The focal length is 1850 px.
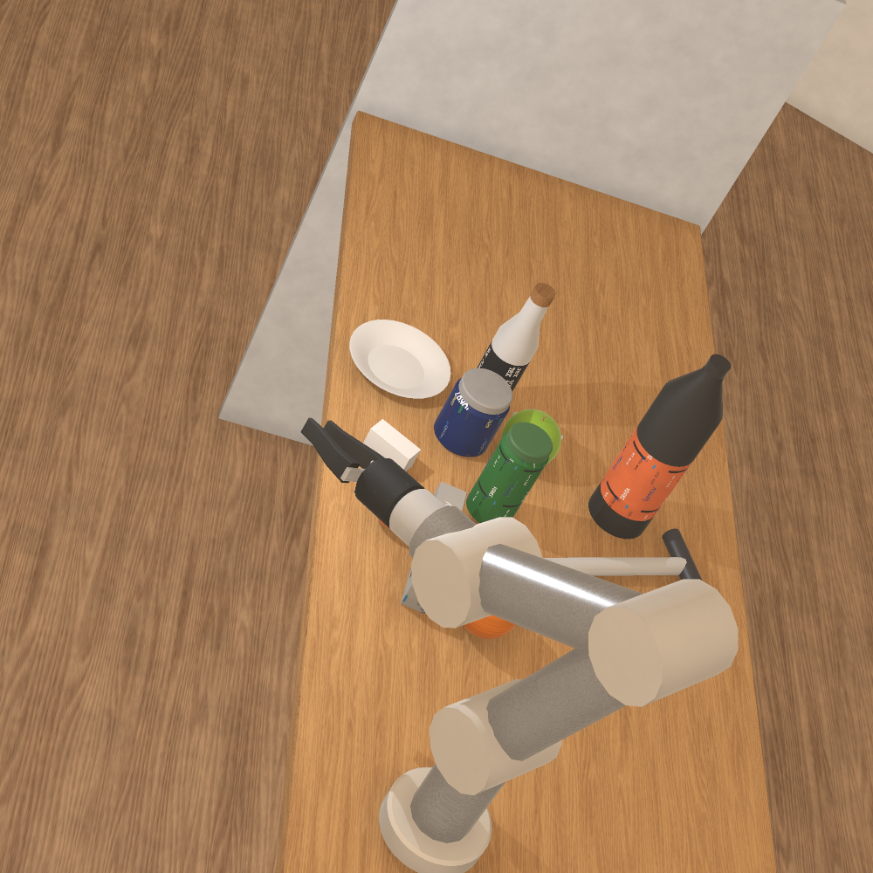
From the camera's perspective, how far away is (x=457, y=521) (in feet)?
6.48

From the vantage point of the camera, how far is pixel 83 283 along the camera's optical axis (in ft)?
11.88

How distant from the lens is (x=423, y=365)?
8.649ft

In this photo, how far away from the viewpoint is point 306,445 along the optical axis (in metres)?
3.55

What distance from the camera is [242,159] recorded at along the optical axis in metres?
4.07

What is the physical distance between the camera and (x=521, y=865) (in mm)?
2121

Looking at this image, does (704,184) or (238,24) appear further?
(238,24)

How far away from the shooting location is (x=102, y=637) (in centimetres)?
307.0

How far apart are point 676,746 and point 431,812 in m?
0.43

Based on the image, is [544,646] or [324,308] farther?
[324,308]

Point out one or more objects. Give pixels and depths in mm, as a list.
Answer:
- jar (510, 472): 2394 mm
- plate (400, 359): 2628 mm

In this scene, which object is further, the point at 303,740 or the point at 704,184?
the point at 704,184

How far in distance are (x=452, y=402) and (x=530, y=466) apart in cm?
17.7

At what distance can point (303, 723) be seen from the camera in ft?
7.03

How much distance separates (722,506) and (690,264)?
54.5 centimetres

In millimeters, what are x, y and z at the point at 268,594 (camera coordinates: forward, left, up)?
(3266, 297, -278)

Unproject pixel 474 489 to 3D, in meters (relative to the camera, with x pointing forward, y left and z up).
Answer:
(2.458, -0.050, -0.070)

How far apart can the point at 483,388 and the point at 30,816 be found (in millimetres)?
980
